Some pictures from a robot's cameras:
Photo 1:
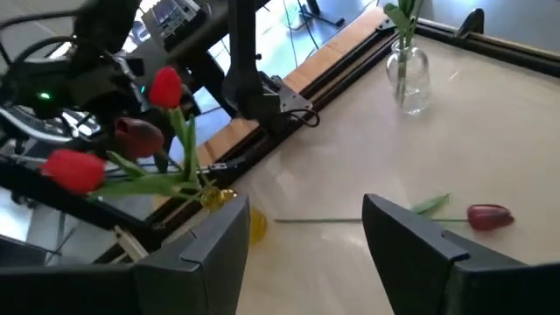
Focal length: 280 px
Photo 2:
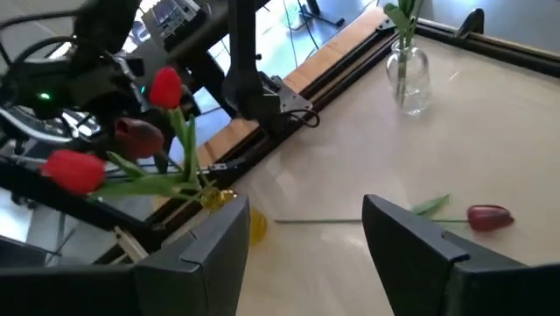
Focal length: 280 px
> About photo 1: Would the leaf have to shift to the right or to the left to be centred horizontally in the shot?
left
